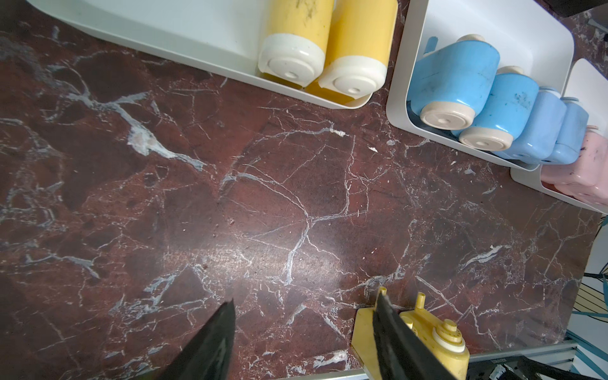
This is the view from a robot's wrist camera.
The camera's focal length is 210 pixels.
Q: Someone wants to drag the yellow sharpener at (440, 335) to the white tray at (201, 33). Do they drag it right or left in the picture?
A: Left.
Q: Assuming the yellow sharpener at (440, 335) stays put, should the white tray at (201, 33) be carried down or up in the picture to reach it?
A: Down.
